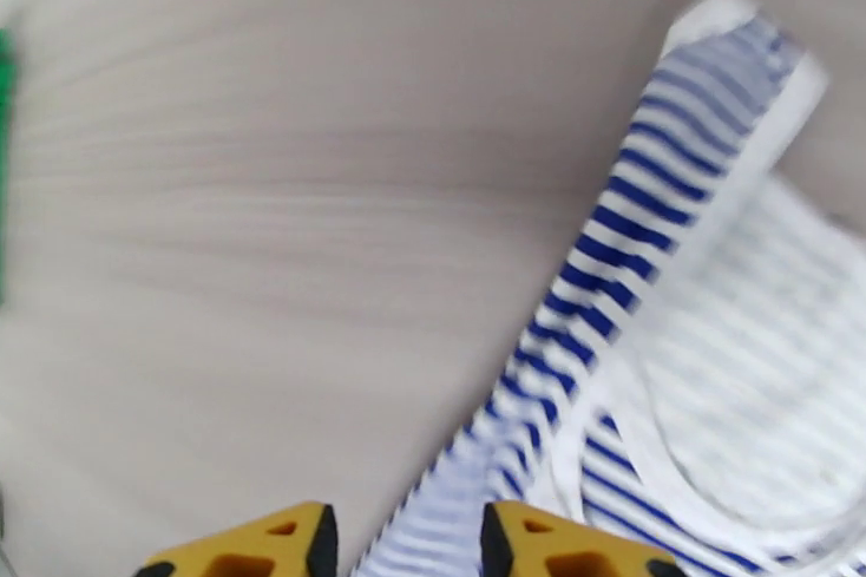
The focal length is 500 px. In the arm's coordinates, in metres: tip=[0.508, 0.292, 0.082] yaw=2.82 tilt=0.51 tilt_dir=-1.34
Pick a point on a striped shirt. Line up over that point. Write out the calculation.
Striped shirt: at (681, 303)
Where the gripper would land: (486, 419)
Offset right in the image ≈ 0.061 m
Offset up in the image ≈ 0.037 m
Image right, in the arm's axes = (cos(yaw), sin(yaw)) = (cos(2.82), sin(2.82)) = (-0.949, 0.316)
Image up, in the arm's axes = (-sin(yaw), cos(yaw)) = (-0.316, -0.949)
Move = offset right × image right + offset up × image up = 0.061 × (-0.949, 0.316) + 0.037 × (-0.316, -0.949) = (-0.070, -0.016) m
Goal = tip + move = (0.508, 0.292) + (-0.070, -0.016) = (0.438, 0.276) m
Length of the move = √((-0.070)² + (-0.016)²) = 0.072 m
Lined up before the move (within 0.02 m)? 0.072 ≥ 0.02, so no
